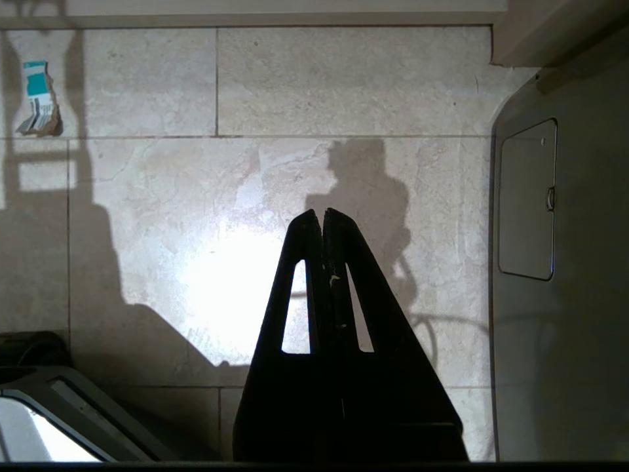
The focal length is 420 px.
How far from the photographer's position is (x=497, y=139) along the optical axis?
1.789 feet

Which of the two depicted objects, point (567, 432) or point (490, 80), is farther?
point (490, 80)

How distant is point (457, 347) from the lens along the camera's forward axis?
0.578 metres

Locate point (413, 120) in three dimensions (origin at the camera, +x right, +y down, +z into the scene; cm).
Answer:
(12.8, -15.1, 56.8)

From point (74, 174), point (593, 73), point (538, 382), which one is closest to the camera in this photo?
point (593, 73)

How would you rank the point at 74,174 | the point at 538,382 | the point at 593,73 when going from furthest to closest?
the point at 74,174
the point at 538,382
the point at 593,73

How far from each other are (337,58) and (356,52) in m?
0.026

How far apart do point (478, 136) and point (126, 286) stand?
1.660 ft

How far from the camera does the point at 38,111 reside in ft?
1.755

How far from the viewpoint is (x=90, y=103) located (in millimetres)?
542

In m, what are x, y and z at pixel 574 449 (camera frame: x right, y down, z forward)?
(0.240, 0.197, 0.404)

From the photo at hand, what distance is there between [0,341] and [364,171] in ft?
1.571

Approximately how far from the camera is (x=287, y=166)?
0.558 meters

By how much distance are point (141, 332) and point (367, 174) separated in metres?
0.365

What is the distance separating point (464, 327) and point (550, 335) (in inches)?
5.64

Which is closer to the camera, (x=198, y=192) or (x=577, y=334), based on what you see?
(x=577, y=334)

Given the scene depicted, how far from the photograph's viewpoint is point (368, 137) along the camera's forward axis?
564 millimetres

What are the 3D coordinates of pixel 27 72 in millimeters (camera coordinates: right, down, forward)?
(-381, -217, 535)

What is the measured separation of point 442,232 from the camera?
0.572 meters

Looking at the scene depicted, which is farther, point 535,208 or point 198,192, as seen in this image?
point 198,192

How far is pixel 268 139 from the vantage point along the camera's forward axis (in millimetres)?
557

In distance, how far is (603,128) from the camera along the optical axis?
371 millimetres

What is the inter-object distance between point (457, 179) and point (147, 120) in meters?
0.415
